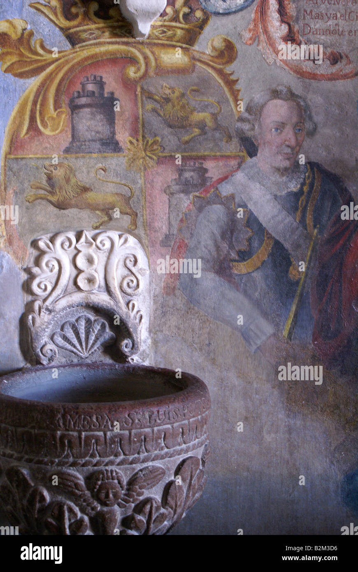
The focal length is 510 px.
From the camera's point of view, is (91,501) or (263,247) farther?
(263,247)

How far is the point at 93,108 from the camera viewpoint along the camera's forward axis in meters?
2.65

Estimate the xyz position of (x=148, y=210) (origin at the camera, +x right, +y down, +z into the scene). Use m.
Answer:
(-0.16, -0.40, 2.68)

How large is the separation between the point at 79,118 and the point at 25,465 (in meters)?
1.72

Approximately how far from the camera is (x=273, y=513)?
272 cm

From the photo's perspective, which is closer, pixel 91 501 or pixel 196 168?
pixel 91 501

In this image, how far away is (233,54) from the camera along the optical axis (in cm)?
272

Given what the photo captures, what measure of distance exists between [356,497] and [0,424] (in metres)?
1.93

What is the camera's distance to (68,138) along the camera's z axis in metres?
2.64

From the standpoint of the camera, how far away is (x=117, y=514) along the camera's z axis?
1.84m

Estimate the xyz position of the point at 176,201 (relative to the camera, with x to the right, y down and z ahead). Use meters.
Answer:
(-0.01, -0.45, 2.70)

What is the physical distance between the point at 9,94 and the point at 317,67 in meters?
1.64

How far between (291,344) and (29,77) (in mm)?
1957

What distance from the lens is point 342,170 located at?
2770 mm

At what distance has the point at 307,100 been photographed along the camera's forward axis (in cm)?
276

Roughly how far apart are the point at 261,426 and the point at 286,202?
1217 millimetres

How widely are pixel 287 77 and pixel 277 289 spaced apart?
45.3 inches

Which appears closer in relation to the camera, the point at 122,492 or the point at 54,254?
the point at 122,492

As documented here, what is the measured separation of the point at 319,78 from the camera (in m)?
2.76

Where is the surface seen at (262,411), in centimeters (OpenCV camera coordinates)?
(45, 68, 273)

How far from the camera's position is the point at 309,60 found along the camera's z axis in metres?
2.76
